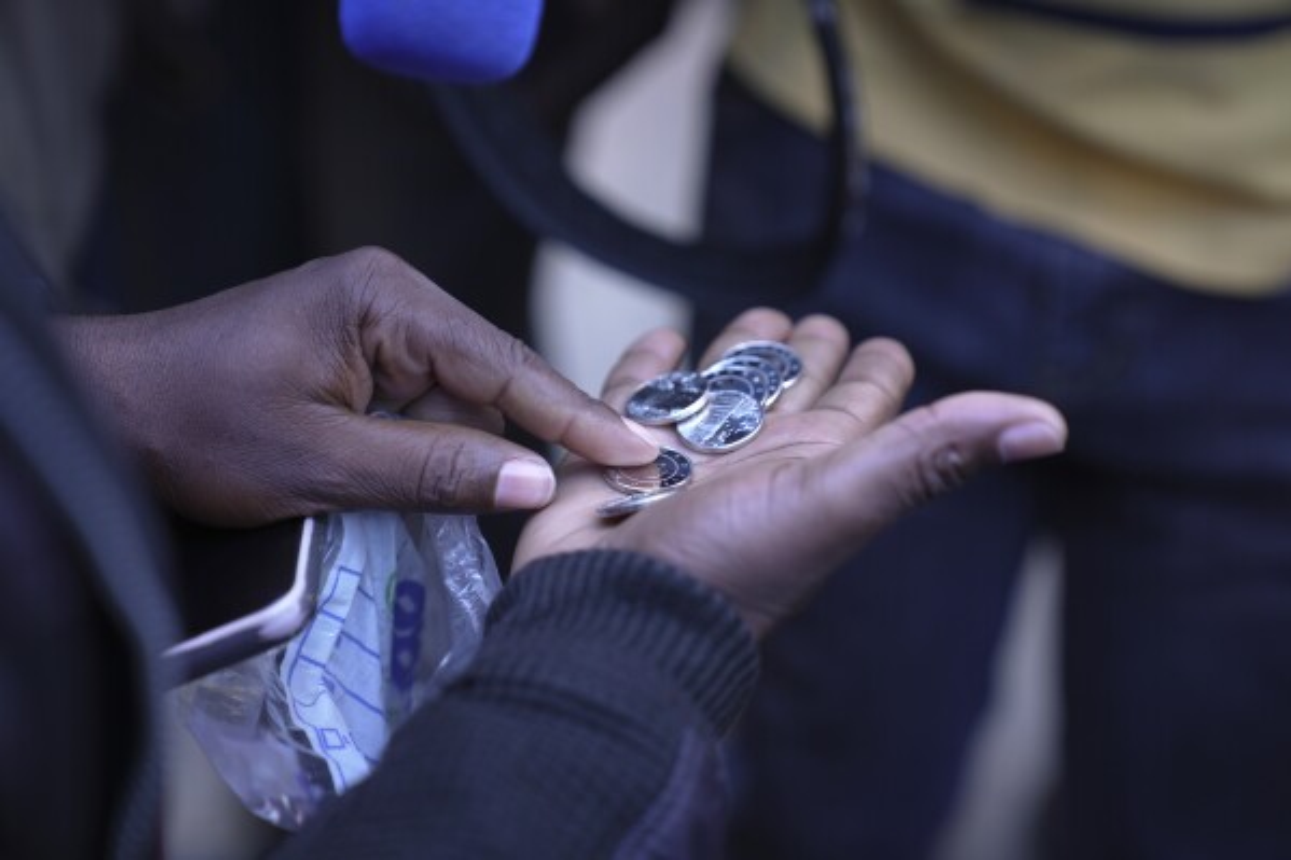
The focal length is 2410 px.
1. What's the real length of the silver coin at x=723, y=423, longest dimension?
2.6 cm
2. How far back from the lens is the transparent plastic bag?
69.7 cm
3. I want to know how far the silver coin at x=723, y=423 is from the camera.
74.0 cm
